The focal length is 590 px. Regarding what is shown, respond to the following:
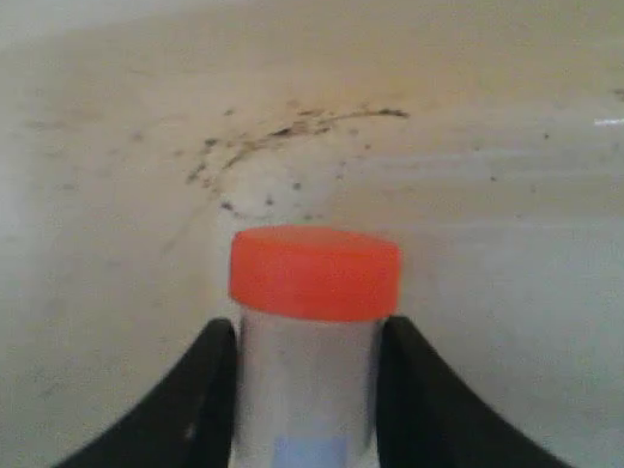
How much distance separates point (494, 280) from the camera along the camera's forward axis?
128 millimetres

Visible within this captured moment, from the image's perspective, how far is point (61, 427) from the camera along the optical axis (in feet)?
0.378

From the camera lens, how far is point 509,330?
0.426 ft

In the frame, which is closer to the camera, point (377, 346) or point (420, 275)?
point (377, 346)

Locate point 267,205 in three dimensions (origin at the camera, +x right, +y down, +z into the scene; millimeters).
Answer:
(-10, -7, 138)

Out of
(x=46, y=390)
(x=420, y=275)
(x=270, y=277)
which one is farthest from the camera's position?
(x=420, y=275)

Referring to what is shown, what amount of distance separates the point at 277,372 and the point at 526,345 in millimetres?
61

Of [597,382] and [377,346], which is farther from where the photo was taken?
[597,382]

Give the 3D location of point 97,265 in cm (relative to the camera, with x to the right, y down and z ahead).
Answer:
(-4.0, 0.6, 11.1)

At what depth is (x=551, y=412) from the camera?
128mm

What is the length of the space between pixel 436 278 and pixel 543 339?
25mm

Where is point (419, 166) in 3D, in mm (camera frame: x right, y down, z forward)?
(22, -14, 121)

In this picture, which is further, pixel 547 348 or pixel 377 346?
pixel 547 348

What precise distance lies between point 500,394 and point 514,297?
22 millimetres

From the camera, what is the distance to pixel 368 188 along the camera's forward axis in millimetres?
125

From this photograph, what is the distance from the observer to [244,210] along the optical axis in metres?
0.140

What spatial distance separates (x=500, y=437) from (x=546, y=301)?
6.0cm

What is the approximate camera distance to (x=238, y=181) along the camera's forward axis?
0.440ft

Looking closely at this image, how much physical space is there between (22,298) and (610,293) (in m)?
0.111

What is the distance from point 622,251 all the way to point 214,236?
8.8 cm

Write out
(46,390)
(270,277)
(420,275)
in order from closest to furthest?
1. (270,277)
2. (46,390)
3. (420,275)

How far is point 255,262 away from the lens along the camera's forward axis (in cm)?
8.8

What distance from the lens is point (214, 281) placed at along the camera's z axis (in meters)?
0.141
